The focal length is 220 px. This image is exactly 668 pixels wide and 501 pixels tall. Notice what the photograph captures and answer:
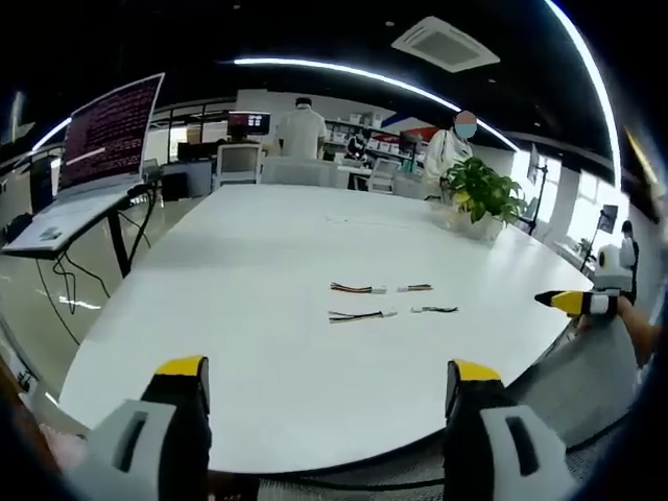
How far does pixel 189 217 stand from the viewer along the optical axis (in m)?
0.558

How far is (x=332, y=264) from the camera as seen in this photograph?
418 millimetres

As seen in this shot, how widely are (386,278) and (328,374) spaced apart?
0.766 ft

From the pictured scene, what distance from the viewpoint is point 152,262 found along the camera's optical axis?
32.8 centimetres

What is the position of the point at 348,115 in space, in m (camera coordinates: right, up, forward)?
(0.421, 3.810, 4.953)

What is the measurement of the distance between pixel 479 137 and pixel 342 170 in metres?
4.461

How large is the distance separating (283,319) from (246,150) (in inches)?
86.15

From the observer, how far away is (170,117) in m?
3.370

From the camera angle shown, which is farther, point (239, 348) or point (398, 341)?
point (398, 341)

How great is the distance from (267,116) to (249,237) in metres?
3.334

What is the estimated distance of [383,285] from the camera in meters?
0.374

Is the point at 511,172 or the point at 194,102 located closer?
the point at 194,102

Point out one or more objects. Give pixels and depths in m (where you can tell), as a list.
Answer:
- white table [240, 313]: 0.266 m
- stand [118, 238]
- potted green plant [480, 193]: 0.681 m

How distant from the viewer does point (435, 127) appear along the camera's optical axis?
485.1cm

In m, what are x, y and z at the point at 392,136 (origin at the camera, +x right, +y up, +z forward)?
(1.601, 3.236, 5.017)

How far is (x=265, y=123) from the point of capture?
9.425ft

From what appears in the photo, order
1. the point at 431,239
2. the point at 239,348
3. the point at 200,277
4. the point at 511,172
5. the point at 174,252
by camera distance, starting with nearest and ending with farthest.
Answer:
the point at 239,348 < the point at 200,277 < the point at 174,252 < the point at 431,239 < the point at 511,172

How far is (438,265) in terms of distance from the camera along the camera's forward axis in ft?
1.570
